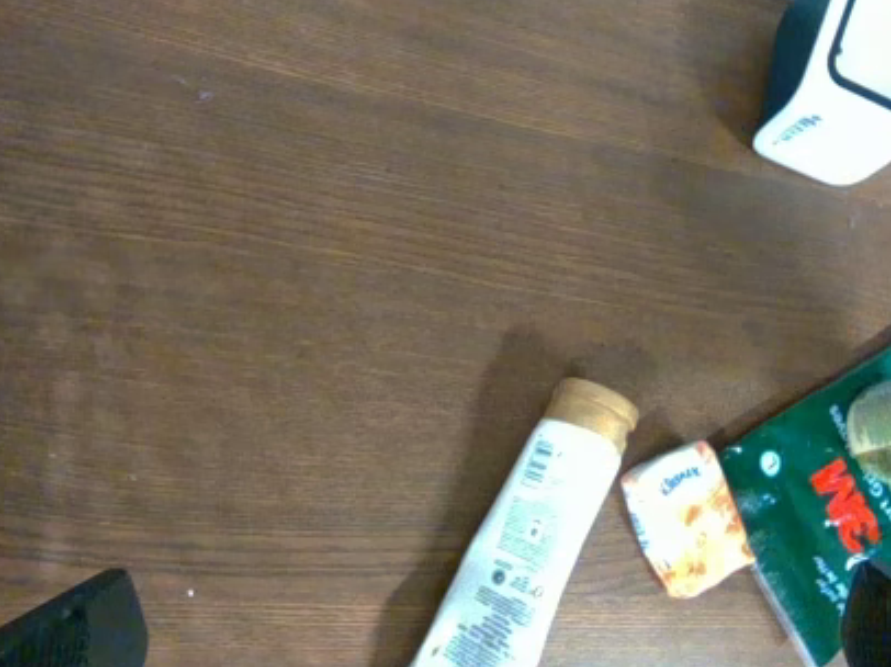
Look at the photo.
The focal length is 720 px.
How far the fingers are from the tan cap at 591,407?
A) 6.9 inches
B) 11.0 inches
Answer:
B
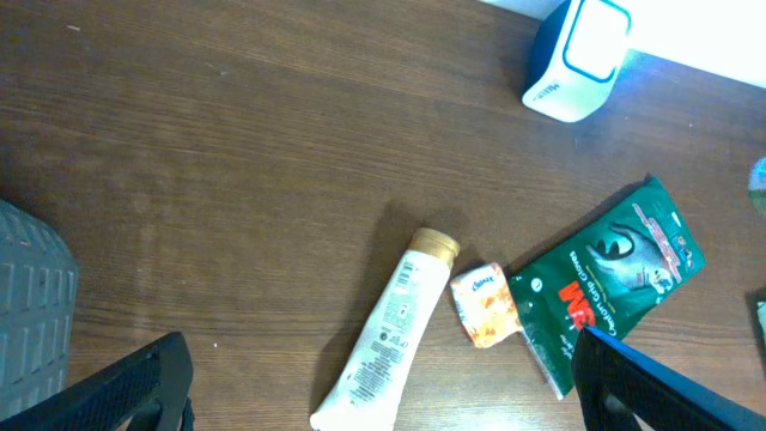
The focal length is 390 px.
How far the fingers are from the grey perforated basket at 38,268?
A) 6.1 inches
B) 9.3 inches
Answer:
B
